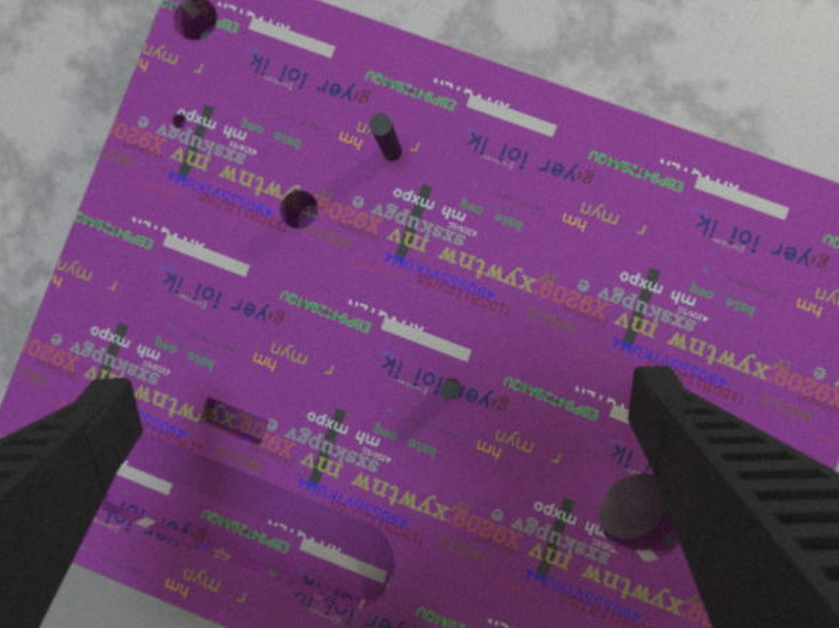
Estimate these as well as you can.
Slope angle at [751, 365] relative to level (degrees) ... 0
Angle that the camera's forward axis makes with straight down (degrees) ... 6
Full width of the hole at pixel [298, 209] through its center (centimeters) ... 1
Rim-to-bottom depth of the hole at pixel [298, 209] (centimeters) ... 2
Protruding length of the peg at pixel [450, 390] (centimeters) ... 1
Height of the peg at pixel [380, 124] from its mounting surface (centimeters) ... 2
